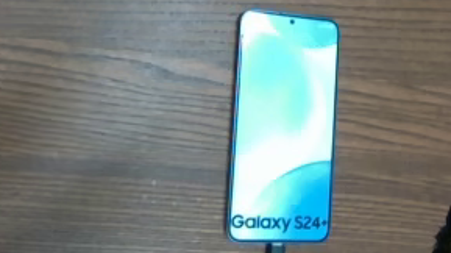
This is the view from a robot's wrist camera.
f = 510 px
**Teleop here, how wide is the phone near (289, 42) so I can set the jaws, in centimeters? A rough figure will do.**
Approx. 7 cm

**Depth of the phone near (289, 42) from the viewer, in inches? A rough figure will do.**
Approx. 14 in

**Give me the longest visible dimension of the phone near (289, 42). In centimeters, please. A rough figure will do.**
Approx. 16 cm

